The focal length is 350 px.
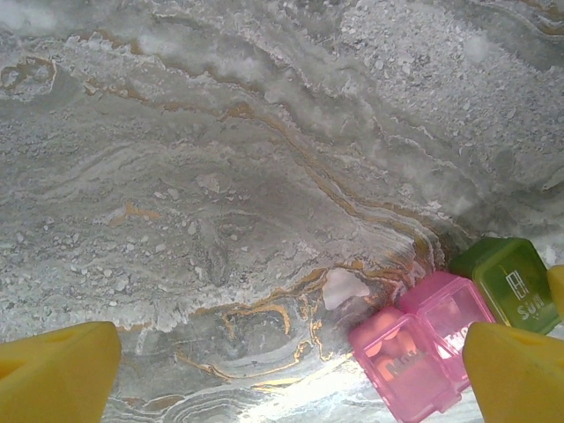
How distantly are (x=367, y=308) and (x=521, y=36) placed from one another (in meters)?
0.147

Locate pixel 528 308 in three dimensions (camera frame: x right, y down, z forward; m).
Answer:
(0.100, 0.040, 0.141)

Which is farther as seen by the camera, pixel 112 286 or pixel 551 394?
pixel 112 286

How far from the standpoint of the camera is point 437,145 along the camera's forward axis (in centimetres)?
16.0

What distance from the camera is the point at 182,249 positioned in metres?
0.150

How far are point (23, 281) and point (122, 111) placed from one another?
0.083 metres

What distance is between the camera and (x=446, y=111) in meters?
0.160

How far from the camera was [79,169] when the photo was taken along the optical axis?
14.4 centimetres

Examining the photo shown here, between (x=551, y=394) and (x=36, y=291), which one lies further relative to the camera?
(x=36, y=291)

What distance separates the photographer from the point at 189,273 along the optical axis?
0.151 m

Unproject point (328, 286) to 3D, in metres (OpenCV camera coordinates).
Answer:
(0.019, 0.034, 0.157)

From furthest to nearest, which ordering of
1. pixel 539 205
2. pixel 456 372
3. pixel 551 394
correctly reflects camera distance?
1. pixel 539 205
2. pixel 456 372
3. pixel 551 394

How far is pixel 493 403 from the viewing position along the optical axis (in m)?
0.078

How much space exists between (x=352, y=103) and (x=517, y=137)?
8.3 cm

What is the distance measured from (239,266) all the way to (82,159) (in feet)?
0.264

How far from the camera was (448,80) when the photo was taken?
159 millimetres

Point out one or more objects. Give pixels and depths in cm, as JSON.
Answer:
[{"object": "containers", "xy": [445, 313], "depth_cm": 13.9}]

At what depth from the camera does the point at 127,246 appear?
0.148 meters
